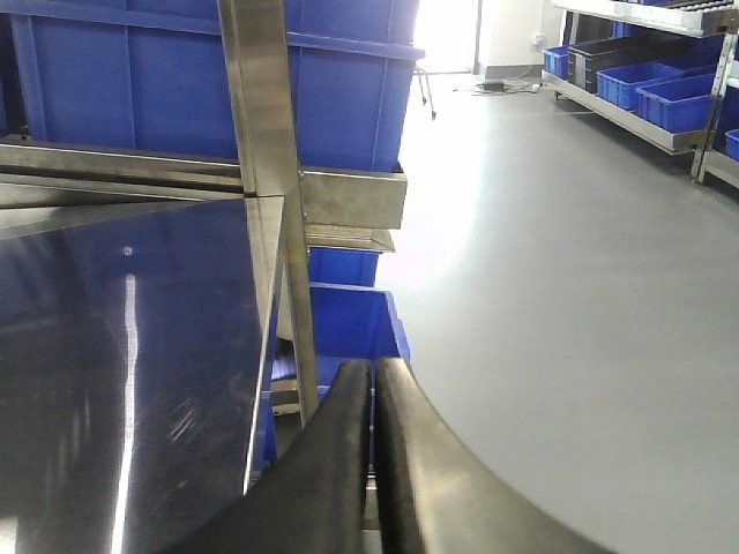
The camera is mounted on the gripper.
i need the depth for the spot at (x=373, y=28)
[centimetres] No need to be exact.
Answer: That's 68 cm.
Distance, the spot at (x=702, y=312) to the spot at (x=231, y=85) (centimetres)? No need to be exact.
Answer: Around 176 cm.
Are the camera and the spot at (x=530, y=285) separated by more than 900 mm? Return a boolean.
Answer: True
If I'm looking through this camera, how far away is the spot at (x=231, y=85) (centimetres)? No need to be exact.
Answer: 60 cm.
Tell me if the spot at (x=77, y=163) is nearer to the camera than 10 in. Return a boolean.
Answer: False
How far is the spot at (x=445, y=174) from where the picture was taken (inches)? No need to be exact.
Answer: That's 119 in.
